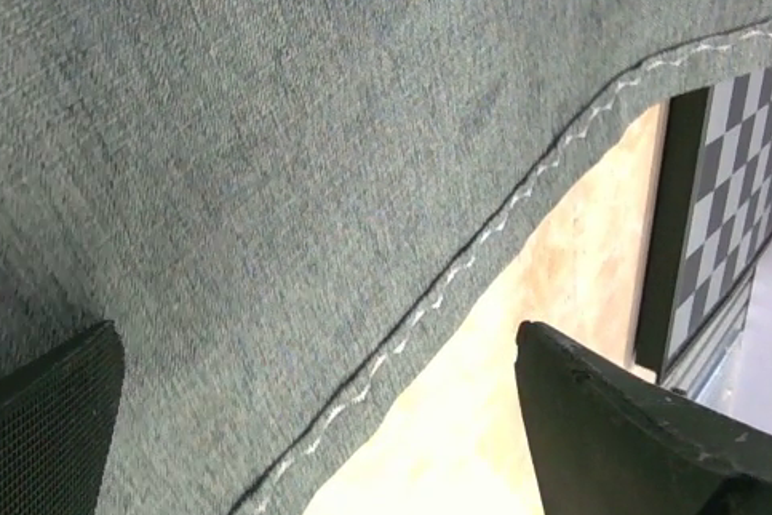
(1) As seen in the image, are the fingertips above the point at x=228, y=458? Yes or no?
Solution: Yes.
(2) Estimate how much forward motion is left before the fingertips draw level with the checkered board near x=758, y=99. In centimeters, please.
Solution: About 29.4 centimeters along the axis.
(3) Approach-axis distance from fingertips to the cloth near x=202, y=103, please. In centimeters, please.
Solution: Something like 4.4 centimeters.
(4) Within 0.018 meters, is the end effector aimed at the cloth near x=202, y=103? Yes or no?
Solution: No.
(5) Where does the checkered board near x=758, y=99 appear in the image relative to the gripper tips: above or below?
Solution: The checkered board near x=758, y=99 appears above the gripper tips in the image.
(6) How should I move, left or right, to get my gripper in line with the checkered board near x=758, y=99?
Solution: For the checkered board near x=758, y=99, it's right.
